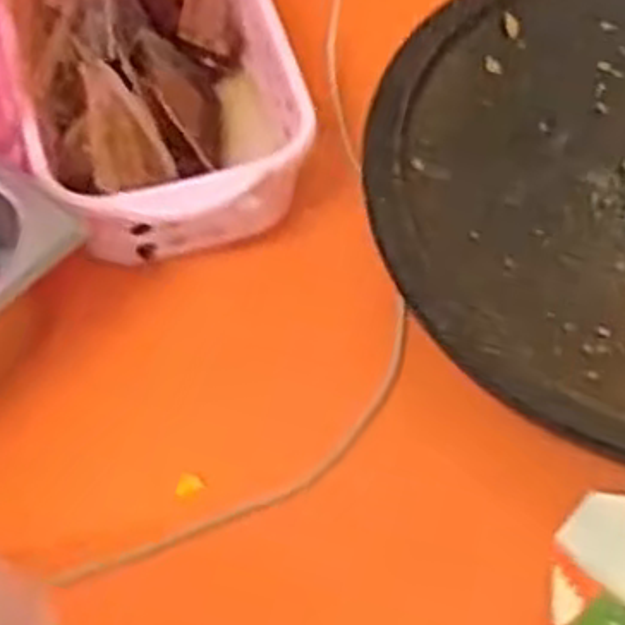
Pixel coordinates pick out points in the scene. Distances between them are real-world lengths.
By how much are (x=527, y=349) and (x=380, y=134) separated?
14.7cm

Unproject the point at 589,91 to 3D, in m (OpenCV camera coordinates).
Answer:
(0.163, -0.130, 0.657)

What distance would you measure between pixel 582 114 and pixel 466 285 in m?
0.153

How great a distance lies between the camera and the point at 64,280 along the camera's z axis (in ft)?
1.987

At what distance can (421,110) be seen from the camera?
0.628 meters

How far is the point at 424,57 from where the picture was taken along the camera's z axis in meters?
0.644

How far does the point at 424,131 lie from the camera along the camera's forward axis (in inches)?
24.52

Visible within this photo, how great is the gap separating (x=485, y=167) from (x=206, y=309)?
172 millimetres

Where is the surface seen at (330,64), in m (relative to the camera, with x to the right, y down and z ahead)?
(0.011, -0.150, 0.683)

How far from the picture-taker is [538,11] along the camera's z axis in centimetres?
67.2

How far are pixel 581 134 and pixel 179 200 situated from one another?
23.4 cm

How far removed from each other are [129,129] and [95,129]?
1.9cm

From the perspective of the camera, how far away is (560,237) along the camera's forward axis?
1.965 ft

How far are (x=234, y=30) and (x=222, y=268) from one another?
6.01 inches

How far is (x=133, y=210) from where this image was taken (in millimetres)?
566

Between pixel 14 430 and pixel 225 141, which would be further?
pixel 225 141

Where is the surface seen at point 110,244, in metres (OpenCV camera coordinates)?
(-0.105, -0.036, 0.613)

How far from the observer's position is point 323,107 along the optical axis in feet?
2.183

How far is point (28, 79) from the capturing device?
2.027ft
